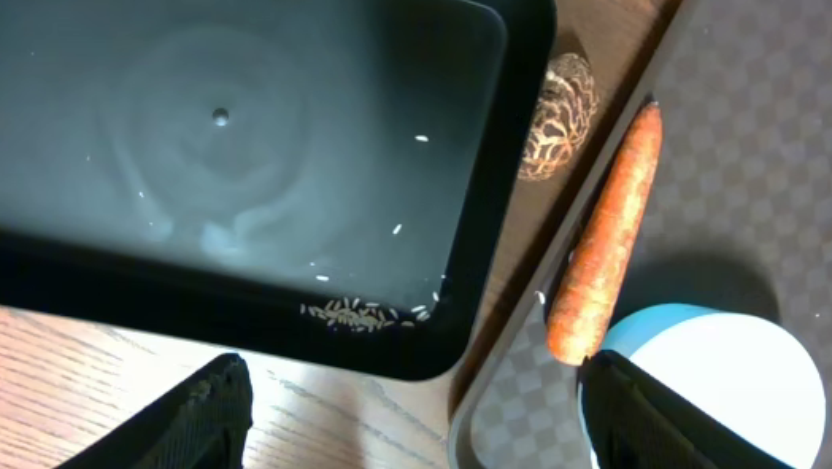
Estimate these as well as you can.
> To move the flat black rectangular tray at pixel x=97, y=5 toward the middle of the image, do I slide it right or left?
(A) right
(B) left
A
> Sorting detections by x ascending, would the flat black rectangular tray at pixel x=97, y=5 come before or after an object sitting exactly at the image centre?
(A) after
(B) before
B
